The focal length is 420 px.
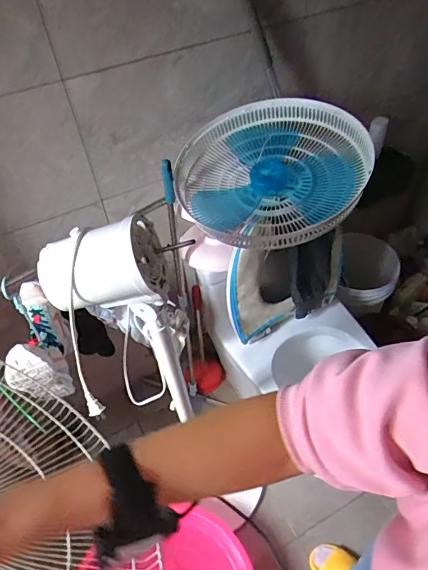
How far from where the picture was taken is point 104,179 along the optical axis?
106.0 cm

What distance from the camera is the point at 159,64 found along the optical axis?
0.949m

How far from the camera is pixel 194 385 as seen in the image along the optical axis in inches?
62.41

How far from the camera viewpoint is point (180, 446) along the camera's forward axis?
358mm

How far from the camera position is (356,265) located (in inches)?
62.49

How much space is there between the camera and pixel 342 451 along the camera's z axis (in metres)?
0.306

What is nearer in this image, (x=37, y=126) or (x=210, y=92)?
(x=37, y=126)

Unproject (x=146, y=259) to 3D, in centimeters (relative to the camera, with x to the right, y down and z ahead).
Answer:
(-10.0, -3.8, 62.9)

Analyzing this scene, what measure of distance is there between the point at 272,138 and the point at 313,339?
0.630 m

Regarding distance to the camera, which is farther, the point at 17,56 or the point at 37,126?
the point at 37,126

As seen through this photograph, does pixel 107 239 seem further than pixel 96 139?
No

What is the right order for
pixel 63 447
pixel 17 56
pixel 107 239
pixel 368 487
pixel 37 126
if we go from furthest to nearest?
pixel 37 126, pixel 17 56, pixel 107 239, pixel 63 447, pixel 368 487

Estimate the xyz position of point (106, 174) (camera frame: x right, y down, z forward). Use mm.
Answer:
(-269, -276, 1058)

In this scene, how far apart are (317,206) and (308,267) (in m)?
0.340

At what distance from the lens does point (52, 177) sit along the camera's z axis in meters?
1.000

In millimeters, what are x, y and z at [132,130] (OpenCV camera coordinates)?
(-198, -375, 1025)

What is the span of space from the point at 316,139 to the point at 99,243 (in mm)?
669

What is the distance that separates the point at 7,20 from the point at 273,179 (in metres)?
0.614

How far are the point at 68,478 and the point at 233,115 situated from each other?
0.979 meters

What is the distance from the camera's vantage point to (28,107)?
2.898 ft

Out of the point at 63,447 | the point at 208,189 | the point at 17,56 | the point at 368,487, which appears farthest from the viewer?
the point at 208,189

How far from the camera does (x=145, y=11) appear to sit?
0.886 meters

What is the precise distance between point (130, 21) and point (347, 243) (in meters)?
1.053
